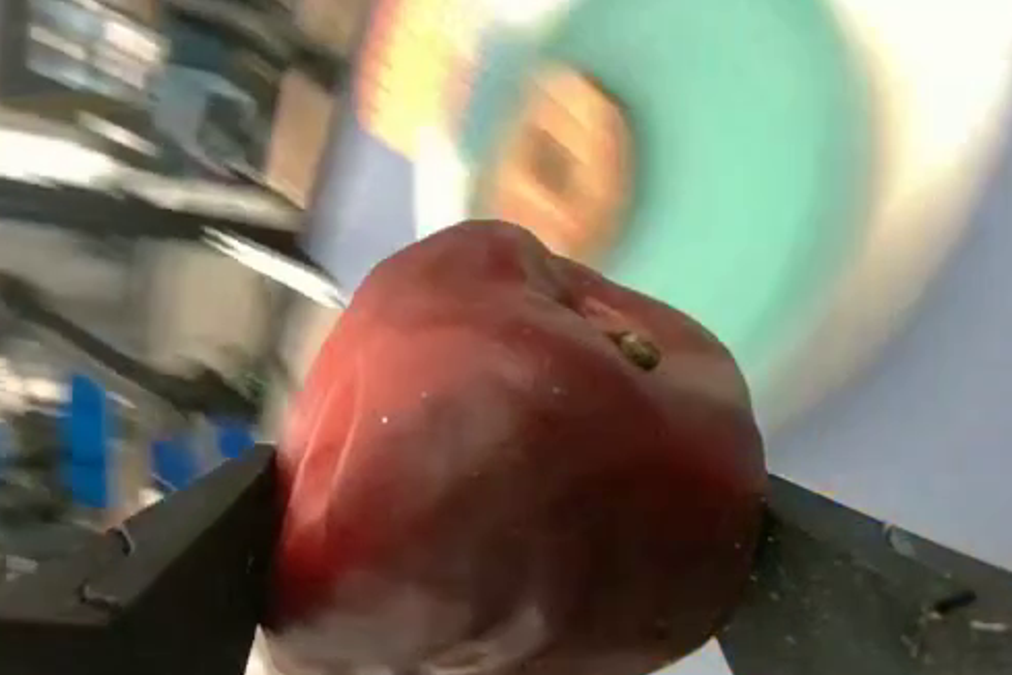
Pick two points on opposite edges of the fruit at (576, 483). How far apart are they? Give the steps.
Physical size ≈ 6.2 cm
Edge pixels: (279, 459), (764, 499)
Size in the image = √((764 − 279)² + (499 − 459)²) = 487 px
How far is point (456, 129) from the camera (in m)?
0.44
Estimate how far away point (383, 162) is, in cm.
60.2
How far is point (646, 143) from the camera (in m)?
0.32
